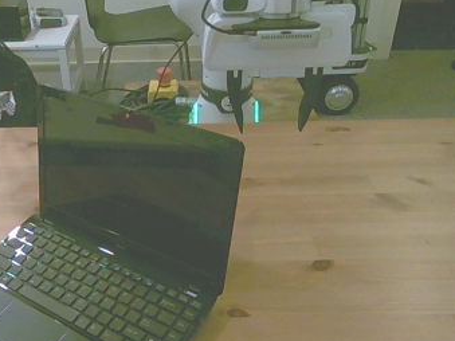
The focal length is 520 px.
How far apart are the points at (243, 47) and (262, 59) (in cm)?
3.1
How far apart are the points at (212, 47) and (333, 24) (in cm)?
15.7
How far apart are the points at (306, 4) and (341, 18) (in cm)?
5.5
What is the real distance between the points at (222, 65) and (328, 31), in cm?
14.3
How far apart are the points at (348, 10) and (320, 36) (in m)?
0.049
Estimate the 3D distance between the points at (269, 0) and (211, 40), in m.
0.088
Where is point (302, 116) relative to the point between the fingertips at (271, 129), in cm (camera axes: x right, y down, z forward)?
3.9, -1.8, -2.3
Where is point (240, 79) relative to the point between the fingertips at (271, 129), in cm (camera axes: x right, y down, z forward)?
-5.3, -6.6, -4.4
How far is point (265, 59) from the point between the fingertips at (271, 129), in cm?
11.3
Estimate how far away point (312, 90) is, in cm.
72.5
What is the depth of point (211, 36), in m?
0.685
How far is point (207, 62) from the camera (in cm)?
70.5
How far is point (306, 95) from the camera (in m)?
0.729
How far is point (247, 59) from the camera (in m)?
0.702
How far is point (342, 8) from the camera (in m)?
0.678
